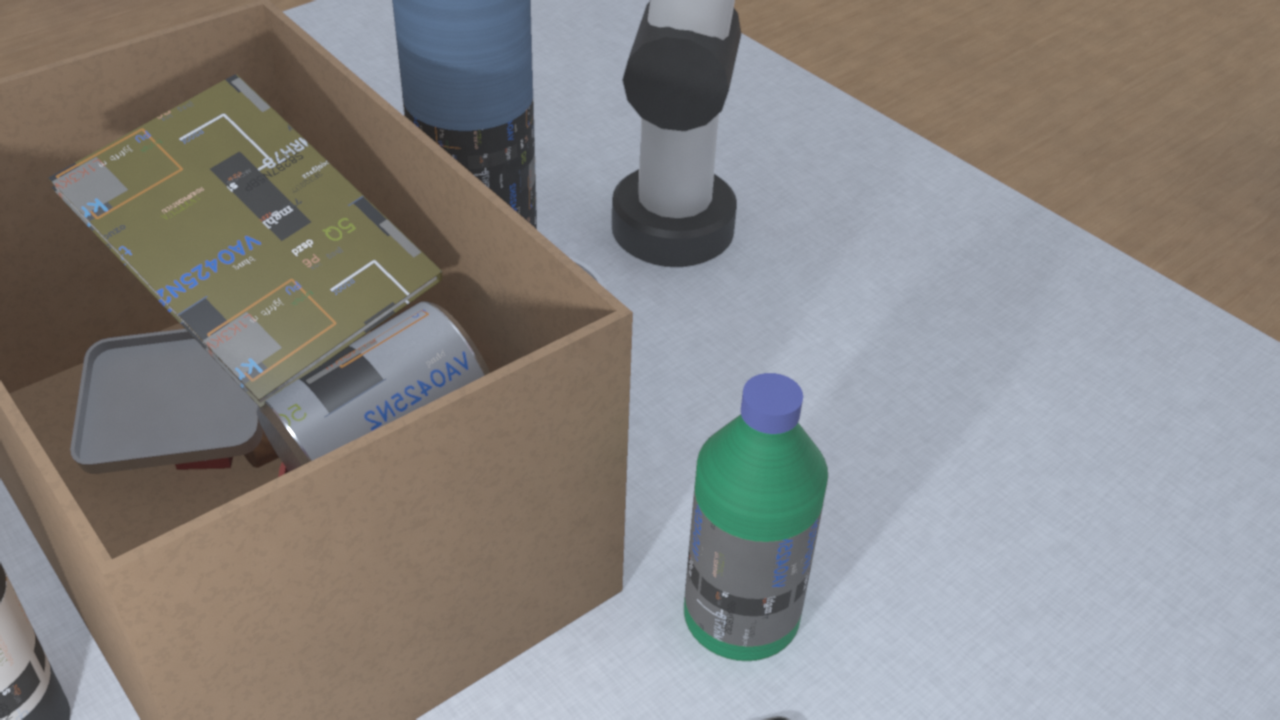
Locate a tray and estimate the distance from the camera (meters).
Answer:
[158,405], 0.816 meters

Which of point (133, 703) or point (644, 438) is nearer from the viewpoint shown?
point (133, 703)

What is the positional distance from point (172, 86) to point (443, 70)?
0.172 m

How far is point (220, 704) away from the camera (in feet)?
1.950

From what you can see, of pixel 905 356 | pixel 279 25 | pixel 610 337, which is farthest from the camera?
pixel 905 356

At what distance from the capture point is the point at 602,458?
0.681m

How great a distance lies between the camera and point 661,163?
958 millimetres

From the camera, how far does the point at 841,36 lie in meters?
2.561

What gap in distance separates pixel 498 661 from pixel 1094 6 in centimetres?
237.6

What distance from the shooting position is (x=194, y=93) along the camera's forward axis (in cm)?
83.7

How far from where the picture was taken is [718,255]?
1.005m

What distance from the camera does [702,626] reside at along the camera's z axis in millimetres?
738

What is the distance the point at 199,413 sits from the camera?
31.95 inches

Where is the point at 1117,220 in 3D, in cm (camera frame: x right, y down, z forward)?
(78.5, -22.9, 214.8)

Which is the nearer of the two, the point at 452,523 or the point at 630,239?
the point at 452,523

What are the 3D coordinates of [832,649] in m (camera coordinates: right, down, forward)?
(0.111, 0.167, 0.751)

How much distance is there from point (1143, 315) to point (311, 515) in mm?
671

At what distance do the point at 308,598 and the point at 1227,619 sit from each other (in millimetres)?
534
